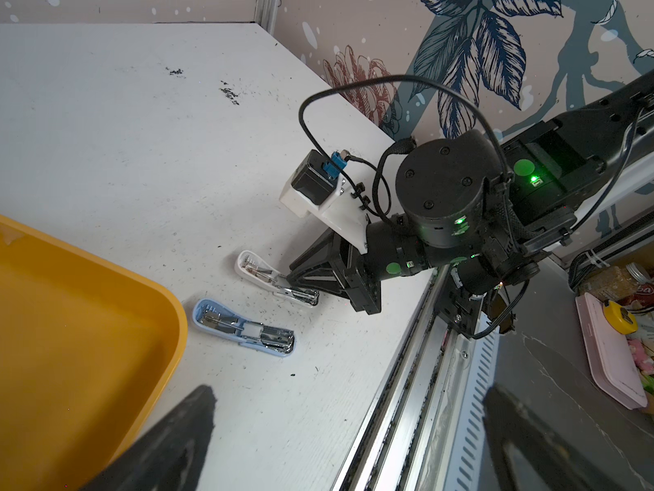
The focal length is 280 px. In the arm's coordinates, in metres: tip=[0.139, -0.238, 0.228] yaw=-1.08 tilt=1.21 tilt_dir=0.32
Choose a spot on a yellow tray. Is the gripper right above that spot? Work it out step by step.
Yellow tray: pixel (73, 331)
Spot straight below the gripper: (249, 458)
Error right in the image ≈ -0.170 m
Error up in the image ≈ 0.082 m
Image right, in the arm's axes = (cos(yaw), sin(yaw)) = (cos(-1.08), sin(-1.08)) = (0.471, -0.882)
Image up, in the arm's axes = (-sin(yaw), cos(yaw)) = (0.882, 0.471)
Move = error right · image right + error up · image up = -0.170 · (0.471, -0.882) + 0.082 · (0.882, 0.471) = (-0.008, 0.189) m
New position = tip + move = (0.139, -0.238) + (-0.008, 0.189) = (0.131, -0.049) m
Length of the move = √((-0.008)² + 0.189²) = 0.189 m
Lined up (within 0.02 m)? 0.189 ≥ 0.02, so no
